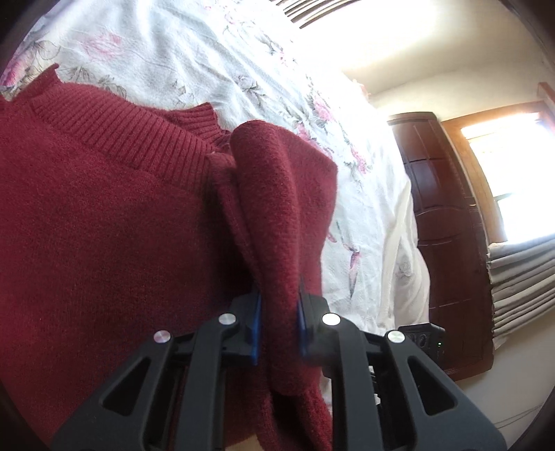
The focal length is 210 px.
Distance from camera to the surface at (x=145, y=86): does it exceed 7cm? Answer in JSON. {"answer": true}
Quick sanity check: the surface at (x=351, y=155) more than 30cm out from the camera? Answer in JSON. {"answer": true}
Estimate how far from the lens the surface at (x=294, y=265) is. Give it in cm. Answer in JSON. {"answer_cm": 10}
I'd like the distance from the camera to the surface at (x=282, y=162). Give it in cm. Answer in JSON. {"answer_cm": 12}
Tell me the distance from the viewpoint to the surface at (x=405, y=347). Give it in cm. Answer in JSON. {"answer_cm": 6}
